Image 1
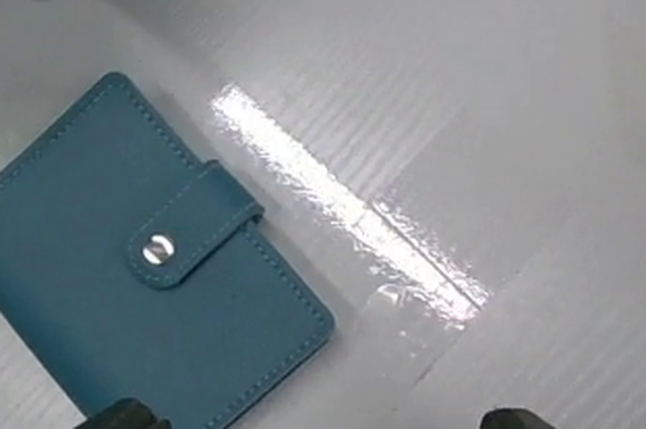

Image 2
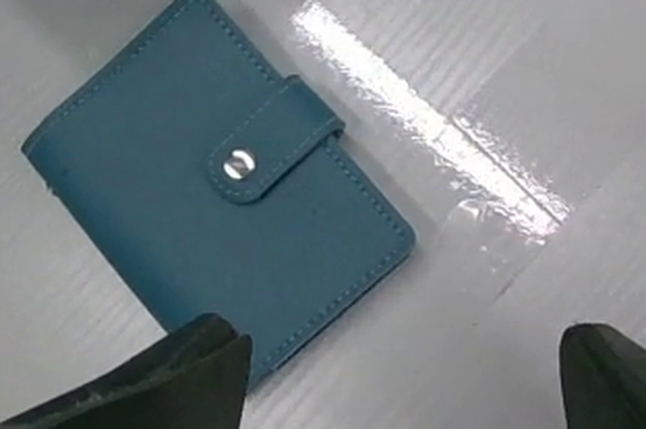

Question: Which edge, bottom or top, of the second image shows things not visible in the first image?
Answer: Bottom

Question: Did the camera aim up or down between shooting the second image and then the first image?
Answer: Up

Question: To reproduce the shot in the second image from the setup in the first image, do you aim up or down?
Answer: Down

